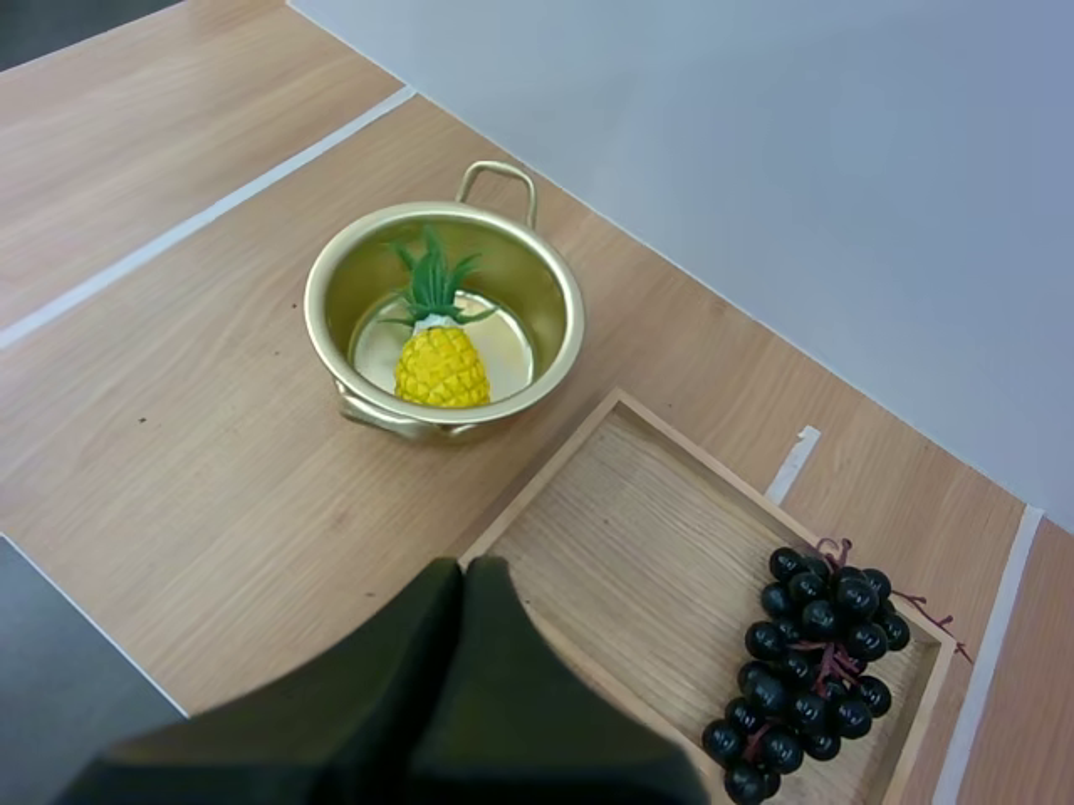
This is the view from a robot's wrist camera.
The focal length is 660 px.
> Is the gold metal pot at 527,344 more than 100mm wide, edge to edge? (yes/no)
yes
